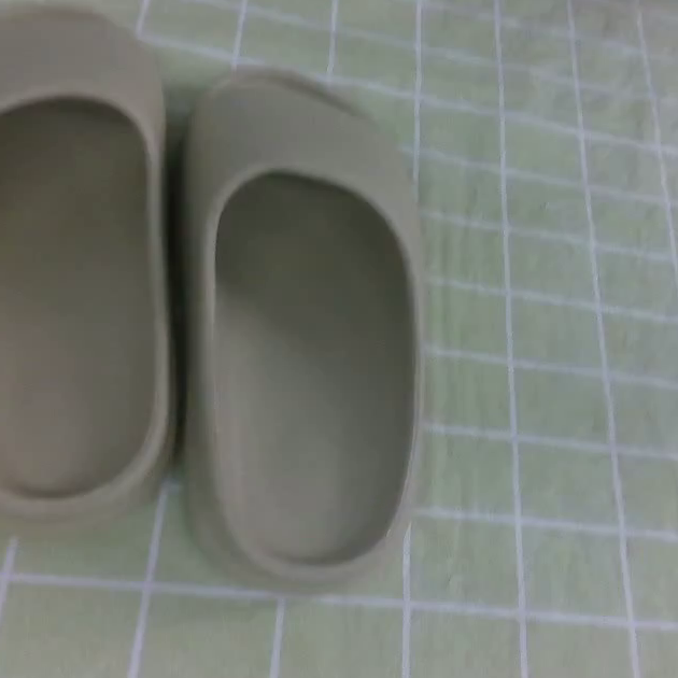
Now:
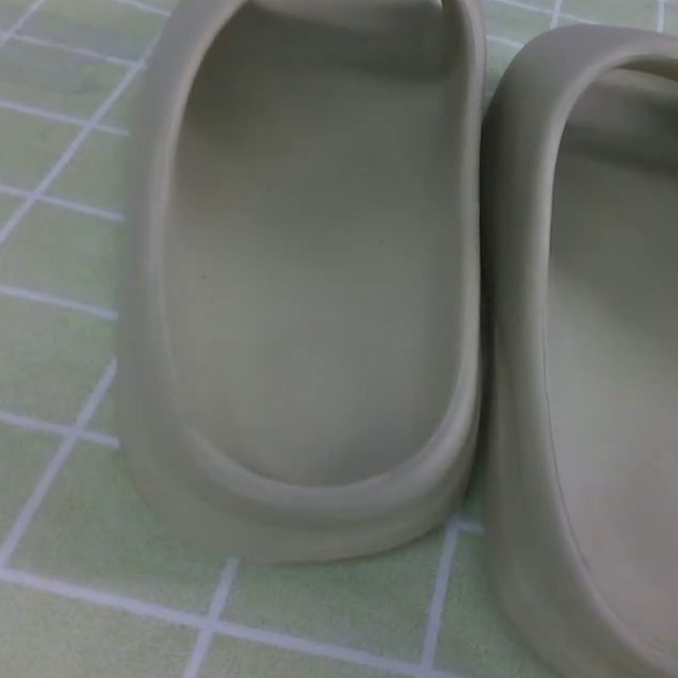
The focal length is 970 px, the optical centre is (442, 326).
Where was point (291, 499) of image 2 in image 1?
[45, 506]
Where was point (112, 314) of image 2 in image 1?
out of view
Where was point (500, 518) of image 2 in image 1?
[190, 487]
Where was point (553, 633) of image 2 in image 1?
[223, 556]
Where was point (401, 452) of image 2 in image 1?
[119, 457]
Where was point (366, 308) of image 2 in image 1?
[90, 345]
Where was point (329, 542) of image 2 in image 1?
[76, 522]
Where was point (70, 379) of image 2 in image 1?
out of view
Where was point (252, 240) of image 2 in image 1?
out of view
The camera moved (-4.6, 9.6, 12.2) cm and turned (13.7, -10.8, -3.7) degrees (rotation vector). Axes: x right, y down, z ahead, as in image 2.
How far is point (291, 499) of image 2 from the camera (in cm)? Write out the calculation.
In image 1: (45, 506)
Lens distortion: small
Corrected for the turn = (45, 506) rotated by (-13.7, 10.8, 3.7) degrees = (208, 722)
Shift in y = 722 - 499 = 223 px
Pixels from centre = 722 - 326 = 396 px
Depth = (focal length · move down - pixels from centre · move ahead) / shift = (970 · 9.6 - 396 · 12.2) / 223 = (9312 - 4831.2) / 223 = 4480.8 / 223 = 20.1 cm
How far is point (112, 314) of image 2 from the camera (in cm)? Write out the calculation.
In image 1: out of view, so can't triangulate
Depth ≈ 26.6 cm
